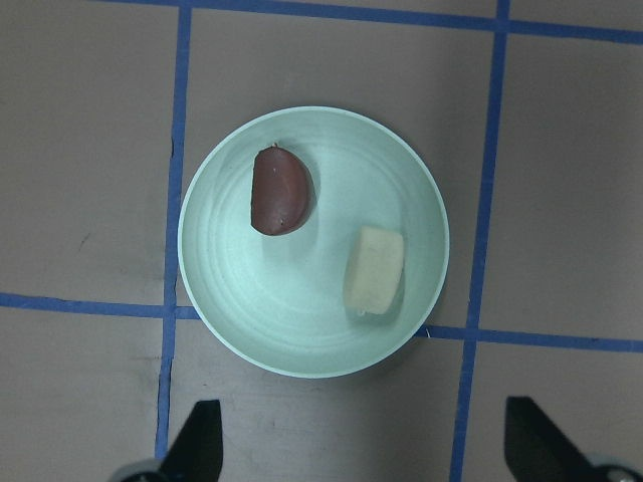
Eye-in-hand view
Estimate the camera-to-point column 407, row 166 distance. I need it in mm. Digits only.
344

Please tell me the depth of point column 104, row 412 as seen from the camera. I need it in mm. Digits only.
377

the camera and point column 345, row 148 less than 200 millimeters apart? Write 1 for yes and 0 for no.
0

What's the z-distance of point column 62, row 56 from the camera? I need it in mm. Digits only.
355

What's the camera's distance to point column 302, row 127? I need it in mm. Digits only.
345

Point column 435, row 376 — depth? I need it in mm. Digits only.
375

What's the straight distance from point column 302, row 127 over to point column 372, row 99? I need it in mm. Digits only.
59

